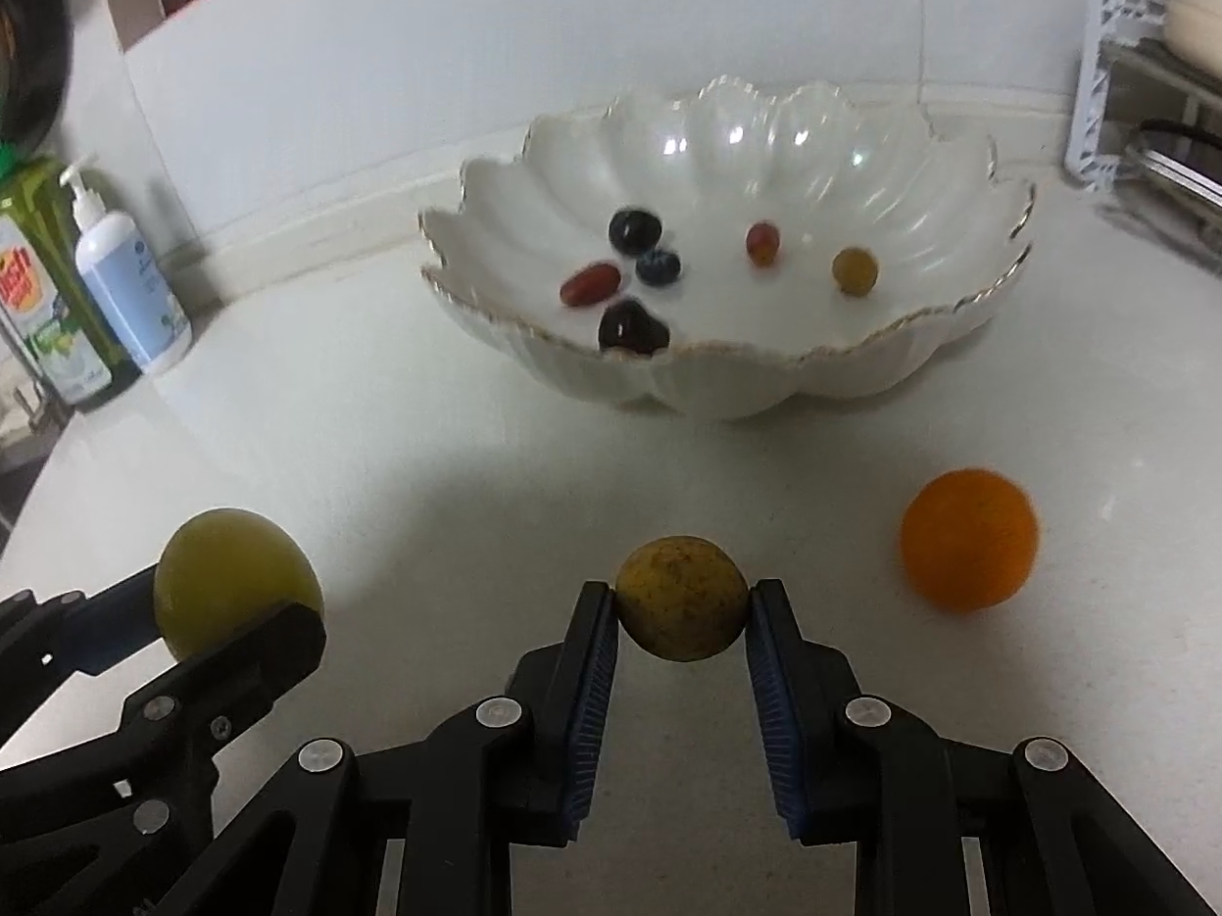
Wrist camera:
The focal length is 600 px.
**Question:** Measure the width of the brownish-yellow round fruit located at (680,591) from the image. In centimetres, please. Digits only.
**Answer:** 2.6

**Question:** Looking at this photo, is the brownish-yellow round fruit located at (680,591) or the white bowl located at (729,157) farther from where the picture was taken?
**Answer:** white bowl

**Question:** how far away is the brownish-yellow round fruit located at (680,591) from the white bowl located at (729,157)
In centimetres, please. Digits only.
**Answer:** 31.9

